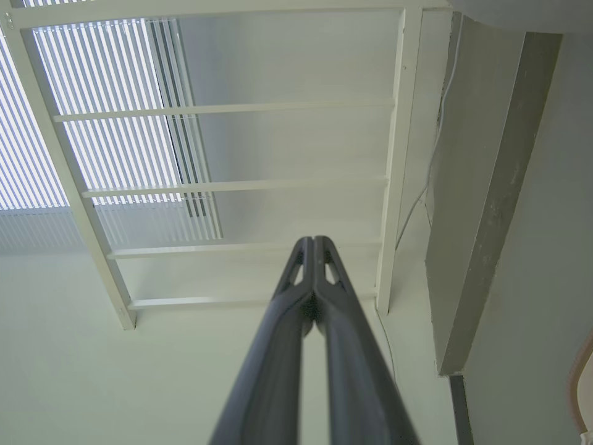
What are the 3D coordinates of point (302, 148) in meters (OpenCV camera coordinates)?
(0.020, -0.243, 0.989)

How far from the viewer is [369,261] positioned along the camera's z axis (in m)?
1.03

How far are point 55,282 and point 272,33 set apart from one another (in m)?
1.14

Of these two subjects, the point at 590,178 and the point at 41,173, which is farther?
the point at 41,173

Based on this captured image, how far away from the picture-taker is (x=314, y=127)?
0.96m

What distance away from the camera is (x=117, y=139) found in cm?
88.9

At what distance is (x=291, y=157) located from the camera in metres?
1.00

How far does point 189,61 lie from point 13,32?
392 mm

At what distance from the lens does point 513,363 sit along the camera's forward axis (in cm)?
69.6

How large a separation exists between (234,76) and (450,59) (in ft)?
1.96

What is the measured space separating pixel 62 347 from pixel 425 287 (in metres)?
1.25

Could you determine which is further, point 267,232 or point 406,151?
point 267,232

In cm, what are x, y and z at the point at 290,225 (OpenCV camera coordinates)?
(-2.1, 1.1, 110.1)

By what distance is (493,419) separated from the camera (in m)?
0.78

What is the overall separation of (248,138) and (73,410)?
3.383 ft

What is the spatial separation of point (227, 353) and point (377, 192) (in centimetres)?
73.2

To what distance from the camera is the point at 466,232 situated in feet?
2.44

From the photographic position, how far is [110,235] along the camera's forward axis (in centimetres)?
104.0

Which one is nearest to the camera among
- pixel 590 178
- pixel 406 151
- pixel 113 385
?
pixel 590 178

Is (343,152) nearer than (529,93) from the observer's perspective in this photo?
No

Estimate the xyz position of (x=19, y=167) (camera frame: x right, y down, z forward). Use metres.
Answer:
(-0.993, -0.196, 1.066)

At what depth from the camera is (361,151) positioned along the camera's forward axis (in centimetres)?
99.4

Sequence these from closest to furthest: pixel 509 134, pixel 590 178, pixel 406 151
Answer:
pixel 590 178 < pixel 509 134 < pixel 406 151
